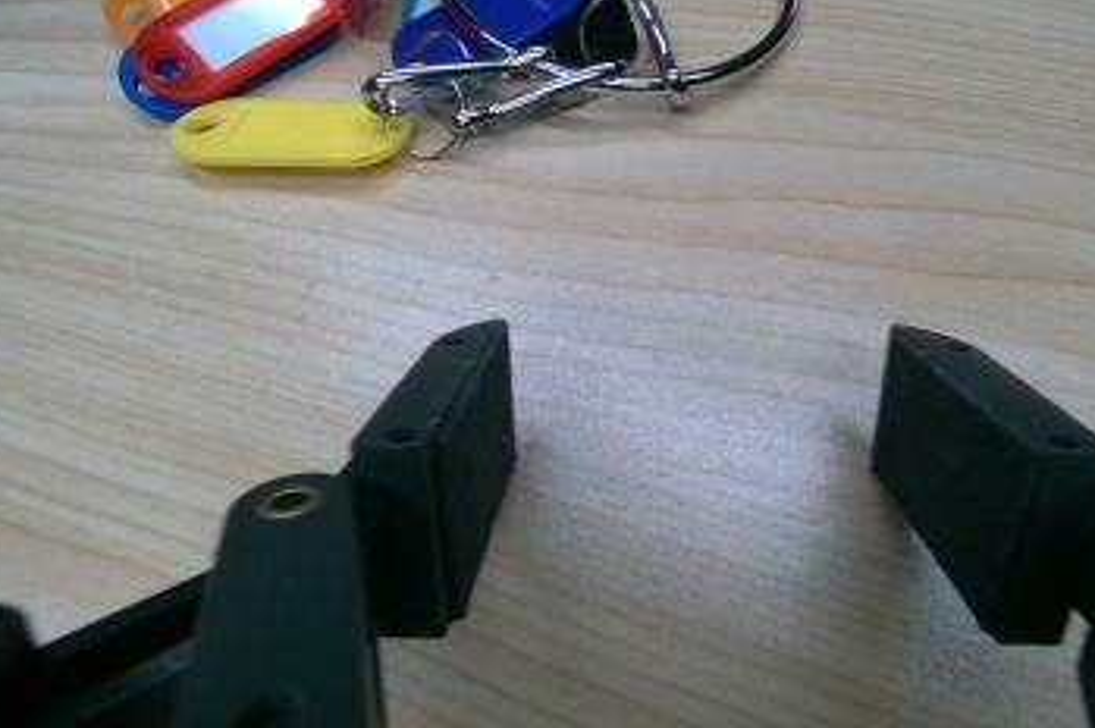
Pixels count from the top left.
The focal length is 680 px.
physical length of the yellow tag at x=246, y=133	4.8 centimeters
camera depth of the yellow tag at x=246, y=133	13.5 centimeters
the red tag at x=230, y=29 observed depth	14.4 centimeters
